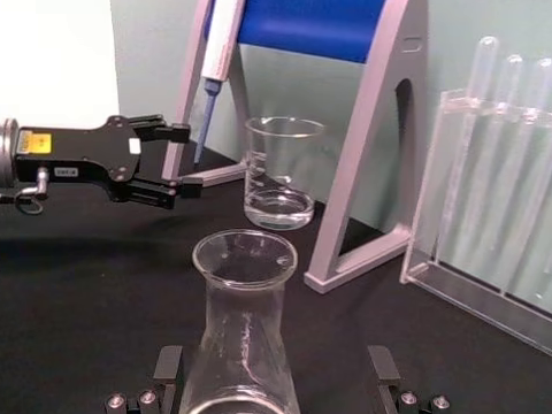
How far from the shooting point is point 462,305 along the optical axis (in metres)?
0.417

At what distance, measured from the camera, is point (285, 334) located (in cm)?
36.8

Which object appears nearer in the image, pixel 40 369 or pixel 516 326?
pixel 40 369

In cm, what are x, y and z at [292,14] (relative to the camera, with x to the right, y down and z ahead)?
(1.6, -19.1, 45.2)

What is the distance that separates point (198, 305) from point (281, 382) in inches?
7.78

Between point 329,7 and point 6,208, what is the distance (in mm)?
434

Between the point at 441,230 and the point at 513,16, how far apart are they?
0.637 ft

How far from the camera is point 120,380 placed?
31.0 cm

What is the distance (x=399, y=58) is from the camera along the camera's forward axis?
0.379m

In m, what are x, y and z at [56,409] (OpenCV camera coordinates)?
(-0.142, 0.132, 0.282)

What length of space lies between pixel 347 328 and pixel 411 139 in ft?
0.632

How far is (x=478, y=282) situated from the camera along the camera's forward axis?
46.7 centimetres

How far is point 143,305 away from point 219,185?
289 mm

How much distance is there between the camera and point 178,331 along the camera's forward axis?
0.360 m

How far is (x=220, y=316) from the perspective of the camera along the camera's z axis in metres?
0.187

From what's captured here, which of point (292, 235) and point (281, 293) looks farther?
point (292, 235)

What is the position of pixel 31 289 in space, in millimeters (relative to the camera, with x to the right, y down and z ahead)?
(-221, 75, 396)

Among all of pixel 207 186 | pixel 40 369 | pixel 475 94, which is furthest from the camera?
pixel 207 186

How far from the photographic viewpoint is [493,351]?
0.368 metres

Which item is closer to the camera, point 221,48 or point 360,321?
point 360,321

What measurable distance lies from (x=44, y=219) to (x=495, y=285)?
49.9cm

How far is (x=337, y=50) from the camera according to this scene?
41.2cm

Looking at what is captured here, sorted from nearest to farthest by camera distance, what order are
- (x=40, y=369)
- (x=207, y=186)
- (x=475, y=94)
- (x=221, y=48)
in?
(x=40, y=369)
(x=475, y=94)
(x=221, y=48)
(x=207, y=186)
